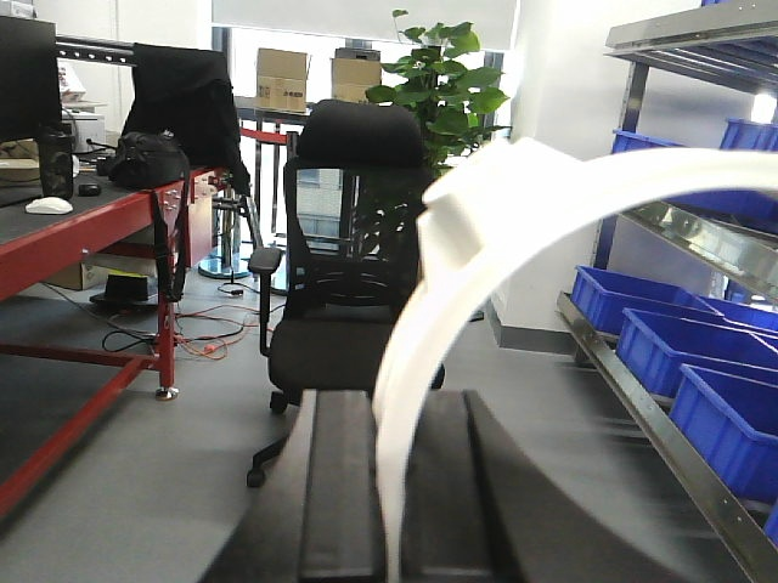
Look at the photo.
Compared with the cardboard box located at [282, 69], the monitor located at [30, 106] is, in distance from the camera, closer.
Since the monitor located at [30, 106] won't move, the cardboard box located at [282, 69] must go to the left in the image to meet it.
